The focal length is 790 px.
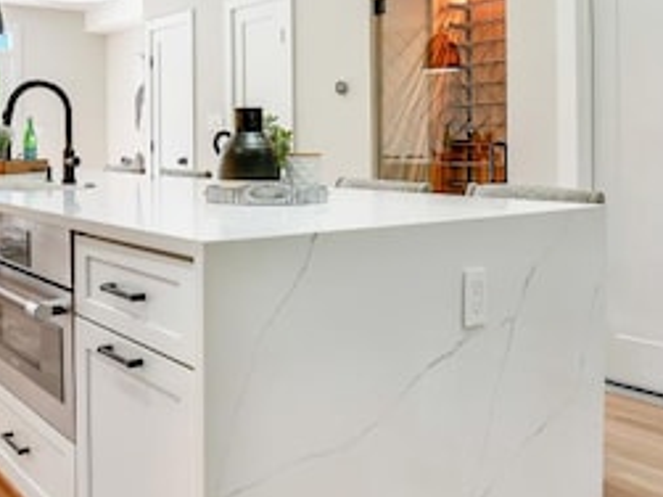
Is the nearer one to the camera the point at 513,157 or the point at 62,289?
the point at 62,289

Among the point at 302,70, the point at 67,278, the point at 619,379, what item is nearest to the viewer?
the point at 67,278

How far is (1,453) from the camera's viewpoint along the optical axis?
225cm

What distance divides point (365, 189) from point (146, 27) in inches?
175

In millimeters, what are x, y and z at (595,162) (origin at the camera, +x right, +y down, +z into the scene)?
(1146, -399, 3729)

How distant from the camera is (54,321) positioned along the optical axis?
5.84 feet

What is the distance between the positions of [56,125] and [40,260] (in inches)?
303

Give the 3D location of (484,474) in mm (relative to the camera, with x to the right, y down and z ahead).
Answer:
(316, 481, 1842)

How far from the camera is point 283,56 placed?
5.21 metres

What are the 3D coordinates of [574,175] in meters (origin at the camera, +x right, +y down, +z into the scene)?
(1.05, -0.34, 3.70)

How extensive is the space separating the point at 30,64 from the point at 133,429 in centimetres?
784

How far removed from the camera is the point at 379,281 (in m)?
1.55

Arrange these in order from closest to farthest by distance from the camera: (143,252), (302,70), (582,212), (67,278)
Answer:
(143,252) < (67,278) < (582,212) < (302,70)

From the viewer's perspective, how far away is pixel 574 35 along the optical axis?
3.63m

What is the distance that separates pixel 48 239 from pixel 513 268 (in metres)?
1.08

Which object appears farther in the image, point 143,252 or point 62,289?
point 62,289

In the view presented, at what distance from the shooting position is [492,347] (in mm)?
1827

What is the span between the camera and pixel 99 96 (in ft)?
29.3

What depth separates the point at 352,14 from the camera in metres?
4.69

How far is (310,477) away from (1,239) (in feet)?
3.84

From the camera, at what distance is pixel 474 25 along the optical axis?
560cm

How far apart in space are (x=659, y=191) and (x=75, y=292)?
268 centimetres

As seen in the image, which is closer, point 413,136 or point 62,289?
point 62,289
